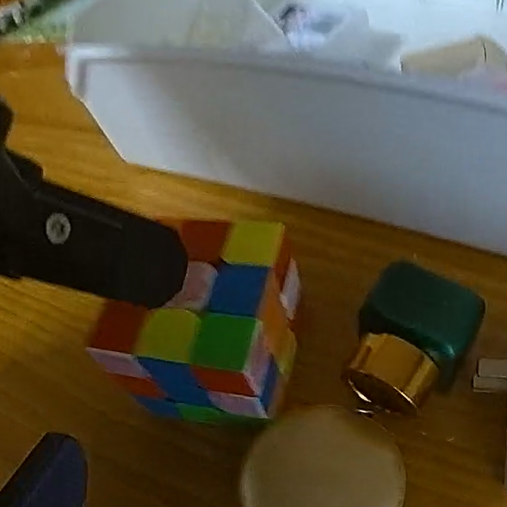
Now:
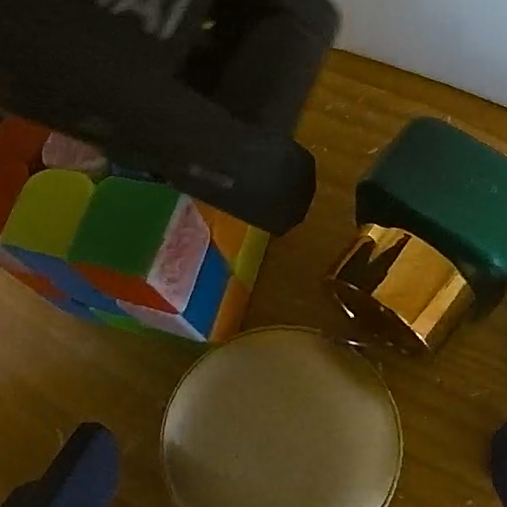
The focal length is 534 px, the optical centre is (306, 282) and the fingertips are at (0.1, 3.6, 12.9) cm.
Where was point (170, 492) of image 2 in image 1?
out of view
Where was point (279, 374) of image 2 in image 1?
[314, 437]
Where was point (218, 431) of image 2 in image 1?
[274, 478]
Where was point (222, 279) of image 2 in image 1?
[274, 375]
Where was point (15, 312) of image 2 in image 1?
[96, 410]
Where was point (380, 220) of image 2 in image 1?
[374, 330]
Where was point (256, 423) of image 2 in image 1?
[303, 469]
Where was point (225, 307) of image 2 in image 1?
[277, 395]
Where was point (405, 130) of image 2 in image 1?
[385, 269]
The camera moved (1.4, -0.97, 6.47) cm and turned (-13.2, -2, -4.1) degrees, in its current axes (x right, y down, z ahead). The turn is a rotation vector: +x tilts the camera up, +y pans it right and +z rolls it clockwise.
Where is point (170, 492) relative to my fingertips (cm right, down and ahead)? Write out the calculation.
Same point in image 1: out of view, so can't triangulate
Depth by eye ≈ 11.3 cm
Right of the camera ≈ -3.1 cm
Down from the camera ≈ 4.8 cm
Offset = (right, down, depth) - fingertips = (-3.1, 4.8, 11.3) - (0.1, 3.6, 12.9) = (-3.2, 1.2, -1.6) cm
Is that point where the fingertips would close? maybe
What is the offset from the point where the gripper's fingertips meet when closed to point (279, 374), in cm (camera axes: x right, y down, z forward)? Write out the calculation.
Same point in image 1: (314, 437)
Lens distortion: small
Without the rotation = (314, 437) rotated by (13.2, 2, 4.1) degrees = (326, 311)
Shift in y = 311 - 374 = -63 px
Pixels from centre = 311 - 282 = 29 px
Depth = (focal length · move down - pixels from centre · move ahead) / shift = (534 · (-0.97) - 29 · 6.47) / (-63) = (-517.98 - 187.63) / (-63) = -705.61 / (-63) = 11.2 cm
Right of the camera = (x - centre x) · depth / focal length = (279 - 306) · 11.2 / 534 = -0.6 cm
Down from the camera = (y - centre y) · depth / focal length = (374 - 282) · 11.2 / 534 = 1.9 cm
Offset = (right, down, depth) - fingertips = (-0.6, 1.9, 11.2) - (0.1, 3.6, 12.9) = (-0.7, -1.7, -1.7) cm
Is that point where the fingertips would close? no
